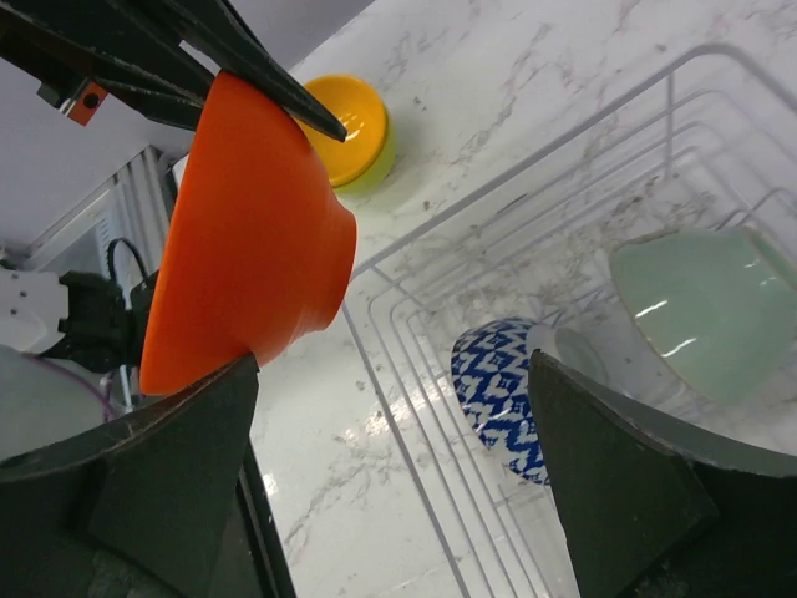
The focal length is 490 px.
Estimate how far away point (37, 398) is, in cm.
67.1
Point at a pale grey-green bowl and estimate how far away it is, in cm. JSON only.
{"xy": [710, 295], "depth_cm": 26.1}
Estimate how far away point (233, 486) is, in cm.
13.2
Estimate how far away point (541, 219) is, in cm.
43.6
